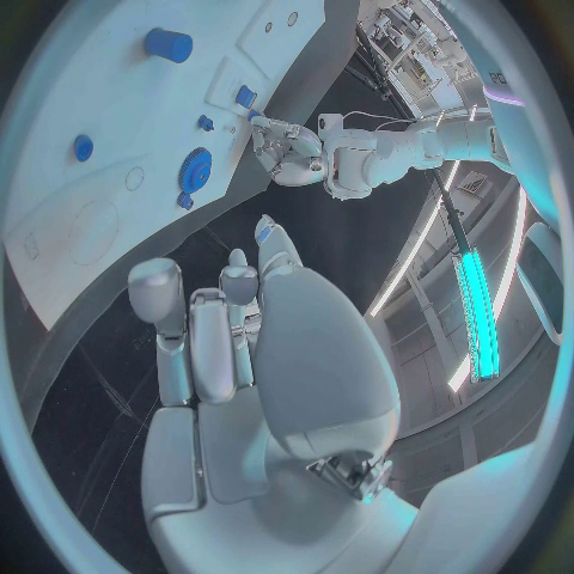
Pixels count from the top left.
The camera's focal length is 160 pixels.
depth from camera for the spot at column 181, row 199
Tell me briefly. Somewhere near 20.9 centimetres.
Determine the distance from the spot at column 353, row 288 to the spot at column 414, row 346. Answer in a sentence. I'd say 223.0 centimetres.
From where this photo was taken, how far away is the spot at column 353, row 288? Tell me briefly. Depth: 121.0 centimetres.
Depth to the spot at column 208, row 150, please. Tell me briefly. 20.5 centimetres from the camera.
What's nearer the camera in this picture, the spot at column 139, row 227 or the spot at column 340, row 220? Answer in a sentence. The spot at column 139, row 227 sits closer.
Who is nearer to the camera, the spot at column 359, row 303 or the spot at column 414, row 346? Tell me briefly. The spot at column 359, row 303.
